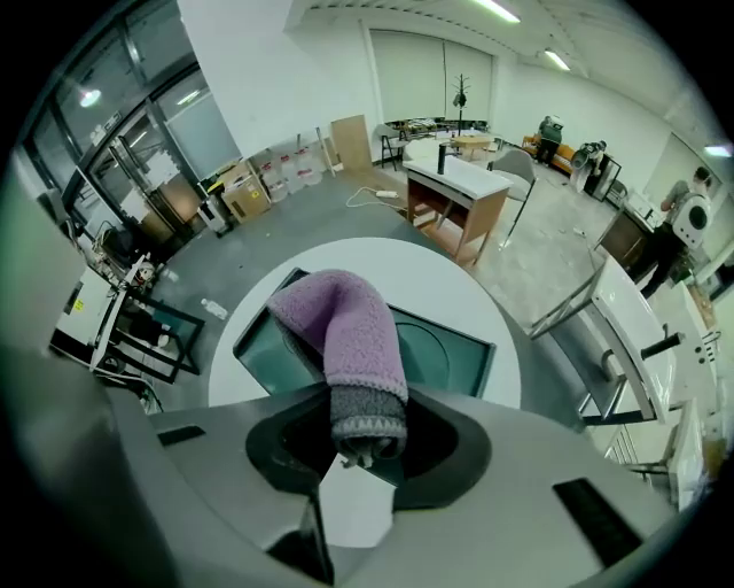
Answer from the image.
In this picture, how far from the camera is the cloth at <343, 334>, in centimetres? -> Roughly 9.5 cm.
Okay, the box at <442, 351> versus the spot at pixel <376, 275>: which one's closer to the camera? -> The box at <442, 351>, I think.
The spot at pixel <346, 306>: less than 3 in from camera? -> No
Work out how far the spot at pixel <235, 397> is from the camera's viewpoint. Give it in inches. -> It's 8.6 in away.
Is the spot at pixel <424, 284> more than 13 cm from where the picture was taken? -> Yes
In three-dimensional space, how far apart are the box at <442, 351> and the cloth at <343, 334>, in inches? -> Best guess: 3.8 in.
